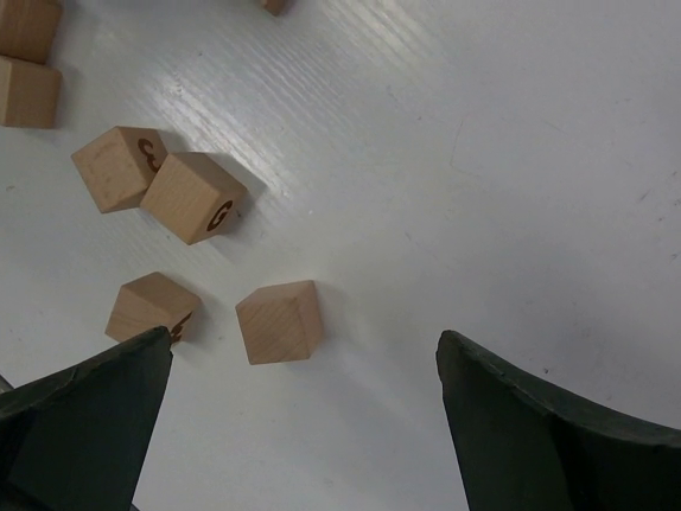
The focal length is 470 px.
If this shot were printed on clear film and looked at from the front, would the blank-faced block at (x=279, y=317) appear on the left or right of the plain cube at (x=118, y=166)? right
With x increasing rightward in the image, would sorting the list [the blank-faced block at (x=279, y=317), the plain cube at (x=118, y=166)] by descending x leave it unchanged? yes
